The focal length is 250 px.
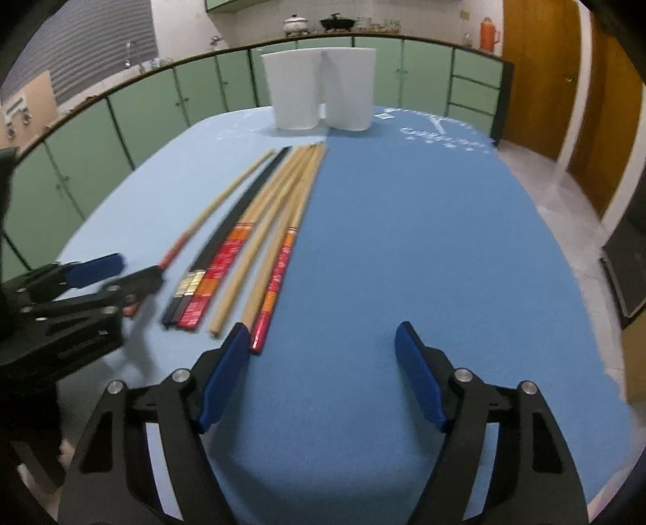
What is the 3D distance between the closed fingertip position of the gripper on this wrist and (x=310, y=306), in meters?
0.016

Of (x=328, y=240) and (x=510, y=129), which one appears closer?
(x=328, y=240)

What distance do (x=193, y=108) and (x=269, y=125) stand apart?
1498 mm

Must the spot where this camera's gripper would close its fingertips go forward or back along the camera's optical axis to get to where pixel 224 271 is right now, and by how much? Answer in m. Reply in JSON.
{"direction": "forward", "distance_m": 0.019}

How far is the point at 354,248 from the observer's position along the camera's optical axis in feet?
0.525

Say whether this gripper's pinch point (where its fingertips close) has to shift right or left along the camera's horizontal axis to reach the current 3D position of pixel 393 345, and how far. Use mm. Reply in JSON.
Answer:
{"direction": "right", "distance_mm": 34}

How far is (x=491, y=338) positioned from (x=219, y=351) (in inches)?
5.44

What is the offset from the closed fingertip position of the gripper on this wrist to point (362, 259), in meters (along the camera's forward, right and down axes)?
(0.025, 0.023, -0.039)

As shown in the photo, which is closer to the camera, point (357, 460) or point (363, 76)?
point (357, 460)

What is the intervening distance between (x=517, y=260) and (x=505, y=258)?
0.012 metres

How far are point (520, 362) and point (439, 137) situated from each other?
0.310 m

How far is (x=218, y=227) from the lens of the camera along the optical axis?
0.177 meters

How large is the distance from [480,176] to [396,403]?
0.251 meters

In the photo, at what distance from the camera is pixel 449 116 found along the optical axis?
1.432 m

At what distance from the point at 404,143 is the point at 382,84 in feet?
5.611

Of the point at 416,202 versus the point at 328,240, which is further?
the point at 416,202

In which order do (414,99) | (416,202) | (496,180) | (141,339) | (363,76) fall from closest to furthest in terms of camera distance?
(141,339) < (416,202) < (496,180) < (363,76) < (414,99)

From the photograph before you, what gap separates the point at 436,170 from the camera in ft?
0.746

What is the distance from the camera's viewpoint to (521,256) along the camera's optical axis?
0.488 ft

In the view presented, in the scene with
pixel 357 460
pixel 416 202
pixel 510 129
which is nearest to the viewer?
pixel 357 460

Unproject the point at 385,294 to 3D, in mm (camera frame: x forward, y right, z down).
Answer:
(136, 35, 17)

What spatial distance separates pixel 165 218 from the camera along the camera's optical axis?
0.201m

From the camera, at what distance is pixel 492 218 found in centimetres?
17.8

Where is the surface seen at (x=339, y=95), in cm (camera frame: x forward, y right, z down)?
(26.9, 2.1, -22.1)

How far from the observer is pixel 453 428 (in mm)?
50

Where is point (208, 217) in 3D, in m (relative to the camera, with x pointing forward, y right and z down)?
(0.194, -0.099, -0.040)

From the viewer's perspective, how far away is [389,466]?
0.253 ft
